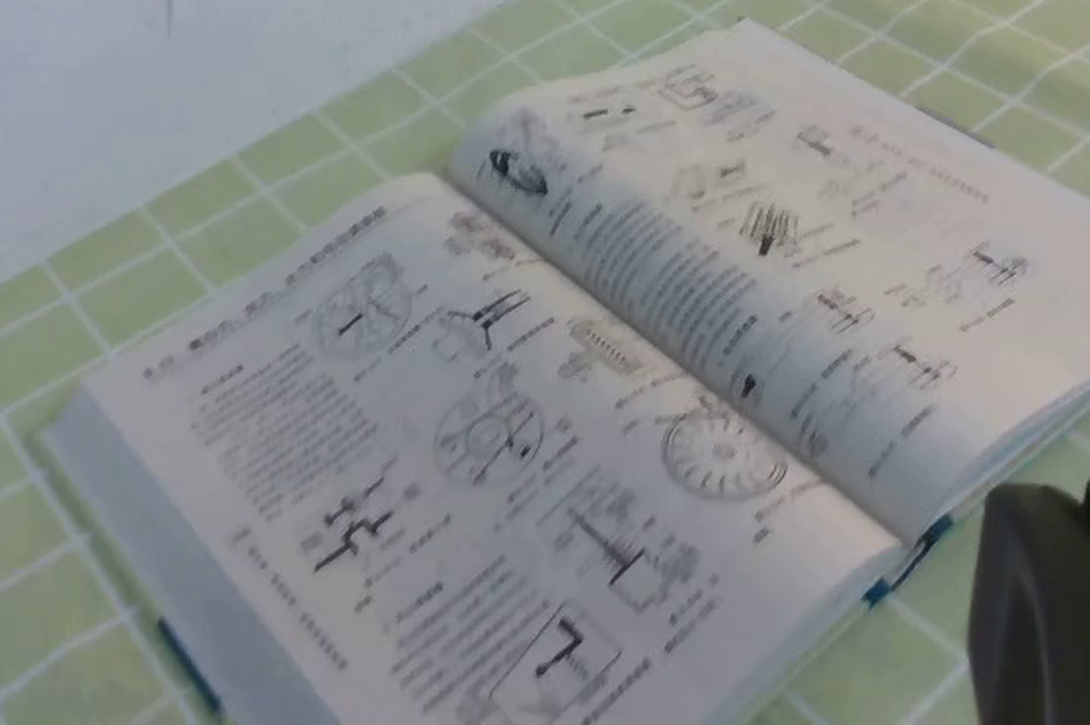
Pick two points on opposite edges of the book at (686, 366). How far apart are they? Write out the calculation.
Physical span: about 38.5 cm
Edge pixels: (201, 689), (1003, 156)
Span in the image = sqrt((1003 - 201)^2 + (689 - 156)^2) = 963 px
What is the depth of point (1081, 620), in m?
0.084
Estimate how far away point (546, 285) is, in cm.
47.4
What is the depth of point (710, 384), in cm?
43.9
